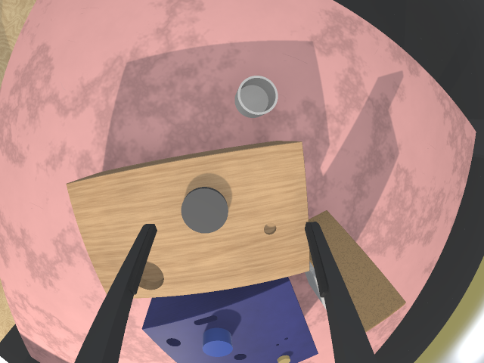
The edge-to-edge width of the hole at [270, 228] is 1 centimetre.
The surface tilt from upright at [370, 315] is 19°.
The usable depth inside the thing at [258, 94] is 3 centimetres.
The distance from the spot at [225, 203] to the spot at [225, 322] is 13 centimetres.
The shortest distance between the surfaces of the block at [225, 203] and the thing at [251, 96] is 3 centimetres.
